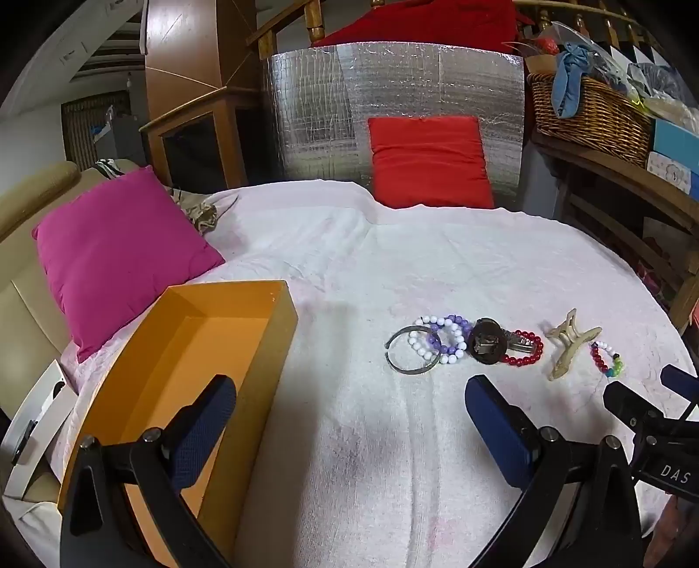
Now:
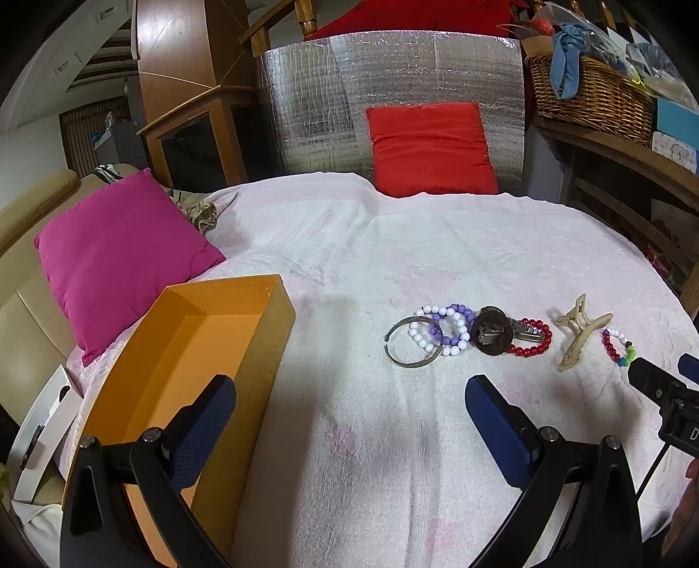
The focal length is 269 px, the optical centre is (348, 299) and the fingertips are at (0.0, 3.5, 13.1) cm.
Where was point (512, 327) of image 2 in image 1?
[506, 338]
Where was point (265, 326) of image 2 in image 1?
[271, 331]
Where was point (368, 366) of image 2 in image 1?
[369, 371]
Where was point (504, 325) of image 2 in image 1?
[498, 336]
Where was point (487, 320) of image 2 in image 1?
[482, 331]
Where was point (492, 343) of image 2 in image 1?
[487, 353]
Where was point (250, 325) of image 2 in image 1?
[257, 329]
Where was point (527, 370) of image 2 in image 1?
[520, 378]
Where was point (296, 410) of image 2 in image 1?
[299, 412]
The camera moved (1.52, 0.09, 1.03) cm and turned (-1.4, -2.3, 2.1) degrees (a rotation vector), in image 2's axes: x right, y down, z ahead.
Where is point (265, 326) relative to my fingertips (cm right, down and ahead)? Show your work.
Match in image 1: (271, 331)
Lens distortion: small
Without the rotation = (271, 331) rotated by (1.4, 2.3, -2.1) degrees = (284, 327)
Parallax in x = 284 - 265 = 19 px
Pixels from centre = 284 - 348 = -64 px
Depth = (focal length · move right - pixels from centre · move ahead) / parallax = (269 · 1.52 - (-64) · 1.03) / 19 = (408.88 - (-65.92)) / 19 = 474.8 / 19 = 25.0 cm
Right of the camera ≈ -8.1 cm
Down from the camera ≈ 2.6 cm
Offset = (right, down, depth) - fingertips = (-8.1, 2.6, 25.0) - (0.0, 3.5, 13.1) = (-8.1, -0.9, 11.9) cm
Between the fingers? no
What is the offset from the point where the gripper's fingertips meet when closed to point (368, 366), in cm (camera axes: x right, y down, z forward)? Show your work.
Match in image 1: (369, 371)
Lens distortion: small
Without the rotation = (369, 371) rotated by (1.4, 2.3, -2.1) degrees = (382, 363)
Parallax in x = 382 - 368 = 14 px
Pixels from centre = 382 - 348 = 34 px
Depth = (focal length · move right - pixels from centre · move ahead) / parallax = (269 · 1.52 - 34 · 1.03) / 14 = (408.88 - 35.02) / 14 = 373.86 / 14 = 26.7 cm
Right of the camera ≈ 2.1 cm
Down from the camera ≈ 6.8 cm
Offset = (right, down, depth) - fingertips = (2.1, 6.8, 26.7) - (0.0, 3.5, 13.1) = (2.1, 3.3, 13.6) cm
Between the fingers? no
